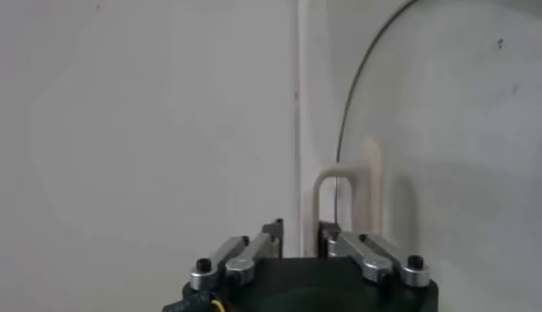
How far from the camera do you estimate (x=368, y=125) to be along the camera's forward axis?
0.28 meters

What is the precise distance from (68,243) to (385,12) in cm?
55.8

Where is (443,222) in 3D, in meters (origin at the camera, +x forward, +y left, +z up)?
(0.182, -0.101, -0.039)

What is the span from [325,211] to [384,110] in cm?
19.0

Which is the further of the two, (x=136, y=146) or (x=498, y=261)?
(x=136, y=146)

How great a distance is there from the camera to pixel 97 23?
507 millimetres

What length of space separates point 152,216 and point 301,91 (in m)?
0.32

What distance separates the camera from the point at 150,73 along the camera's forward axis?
0.52 m

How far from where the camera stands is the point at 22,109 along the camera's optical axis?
0.50m

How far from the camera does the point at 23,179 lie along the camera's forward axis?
50.7cm

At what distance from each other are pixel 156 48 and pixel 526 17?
1.652 feet

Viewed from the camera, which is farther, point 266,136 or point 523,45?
point 266,136

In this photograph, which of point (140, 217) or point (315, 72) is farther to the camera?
point (140, 217)

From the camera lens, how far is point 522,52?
130mm

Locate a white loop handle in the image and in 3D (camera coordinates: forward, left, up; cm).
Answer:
(341,199), at (34.9, -7.8, -4.8)

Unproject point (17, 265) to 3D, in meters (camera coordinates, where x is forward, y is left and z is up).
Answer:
(0.512, 0.396, -0.172)

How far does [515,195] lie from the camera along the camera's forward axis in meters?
0.14

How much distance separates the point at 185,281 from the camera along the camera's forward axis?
548 mm
